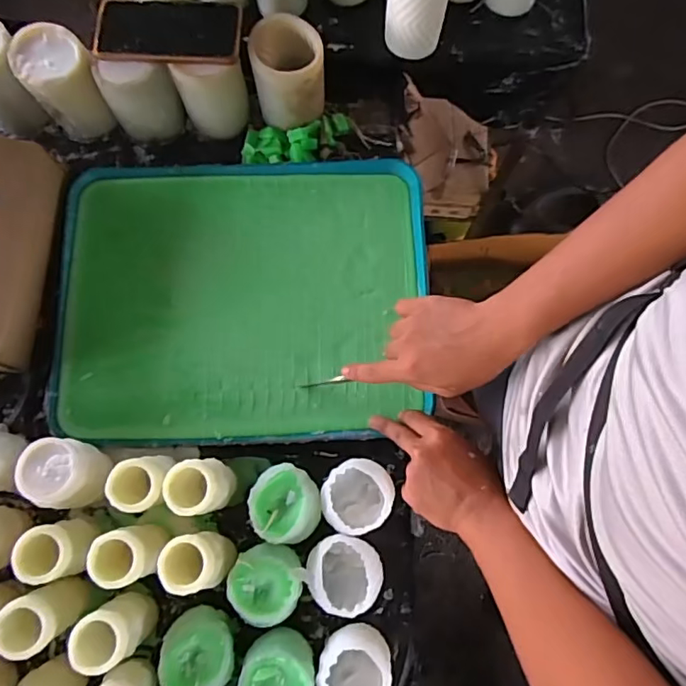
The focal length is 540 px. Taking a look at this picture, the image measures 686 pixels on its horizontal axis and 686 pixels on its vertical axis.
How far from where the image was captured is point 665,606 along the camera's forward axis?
31.0cm

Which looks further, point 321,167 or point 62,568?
point 321,167

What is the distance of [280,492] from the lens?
54.7 cm

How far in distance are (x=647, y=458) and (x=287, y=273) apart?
1.483 ft

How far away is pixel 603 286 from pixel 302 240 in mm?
360

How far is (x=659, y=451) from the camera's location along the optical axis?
29.4 centimetres

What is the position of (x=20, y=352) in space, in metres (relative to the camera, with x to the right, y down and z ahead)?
(-0.363, 0.011, 0.605)

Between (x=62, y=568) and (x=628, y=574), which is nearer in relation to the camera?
(x=628, y=574)

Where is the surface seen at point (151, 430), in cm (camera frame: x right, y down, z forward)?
(-21.7, 9.9, 60.9)

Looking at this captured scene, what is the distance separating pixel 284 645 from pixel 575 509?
1.026ft

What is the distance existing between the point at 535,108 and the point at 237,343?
524mm

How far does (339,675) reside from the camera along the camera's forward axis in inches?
21.97

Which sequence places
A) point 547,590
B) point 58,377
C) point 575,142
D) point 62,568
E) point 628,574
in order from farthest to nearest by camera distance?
point 575,142
point 58,377
point 62,568
point 547,590
point 628,574

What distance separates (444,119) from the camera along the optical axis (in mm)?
1036

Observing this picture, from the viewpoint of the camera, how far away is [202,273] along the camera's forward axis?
655mm

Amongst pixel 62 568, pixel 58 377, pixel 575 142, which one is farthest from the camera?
pixel 575 142

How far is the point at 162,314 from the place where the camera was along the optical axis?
25.22 inches

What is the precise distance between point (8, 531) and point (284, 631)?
290 mm

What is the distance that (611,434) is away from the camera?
13.30 inches

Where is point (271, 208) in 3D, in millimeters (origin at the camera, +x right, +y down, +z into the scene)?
(-89, -167, 669)

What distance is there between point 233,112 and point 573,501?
0.56 metres

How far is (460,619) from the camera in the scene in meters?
1.14

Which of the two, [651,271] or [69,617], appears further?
[69,617]
